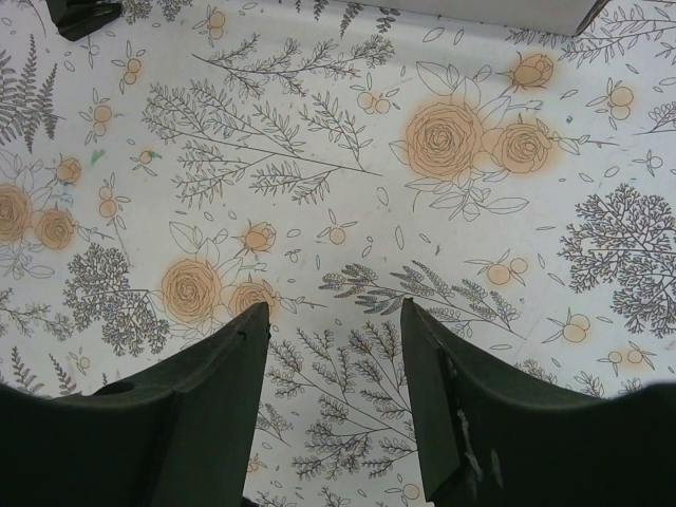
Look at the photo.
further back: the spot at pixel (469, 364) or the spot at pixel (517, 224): the spot at pixel (517, 224)
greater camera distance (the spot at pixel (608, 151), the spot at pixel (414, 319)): the spot at pixel (608, 151)
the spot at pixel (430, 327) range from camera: 11.5 centimeters
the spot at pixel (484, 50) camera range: 21.8 centimeters
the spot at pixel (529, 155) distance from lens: 21.4 centimeters
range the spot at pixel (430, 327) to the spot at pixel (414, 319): 1.1 centimeters
